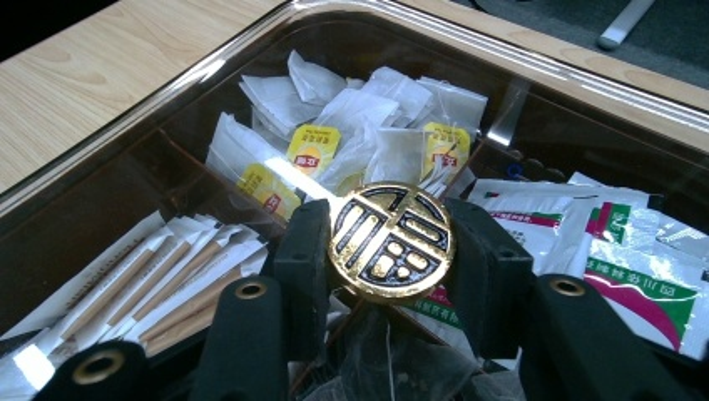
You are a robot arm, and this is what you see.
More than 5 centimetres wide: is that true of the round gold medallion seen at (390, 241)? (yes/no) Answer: no
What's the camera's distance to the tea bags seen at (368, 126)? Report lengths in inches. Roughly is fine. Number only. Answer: 7
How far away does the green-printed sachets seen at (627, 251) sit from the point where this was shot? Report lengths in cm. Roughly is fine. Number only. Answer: 14
